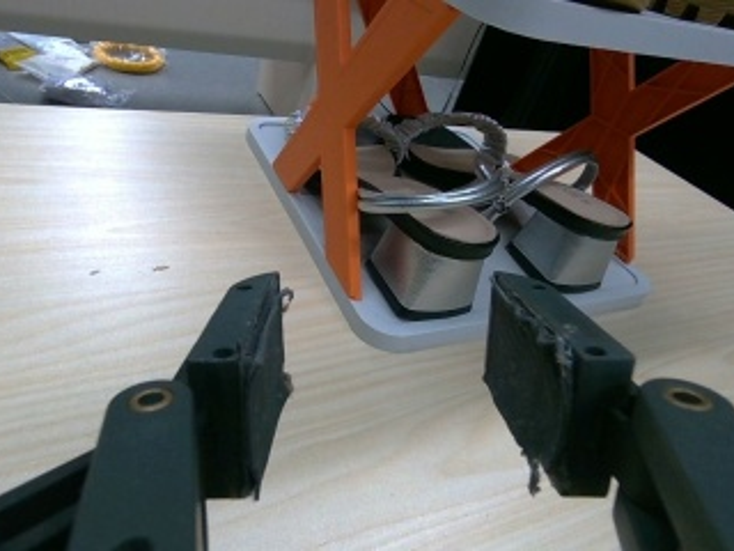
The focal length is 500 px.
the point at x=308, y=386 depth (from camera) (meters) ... 0.23
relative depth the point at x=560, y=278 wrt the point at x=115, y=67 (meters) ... -1.64
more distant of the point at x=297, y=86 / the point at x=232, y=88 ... point at x=232, y=88
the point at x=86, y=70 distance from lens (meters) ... 1.88
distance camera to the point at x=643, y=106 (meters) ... 0.36
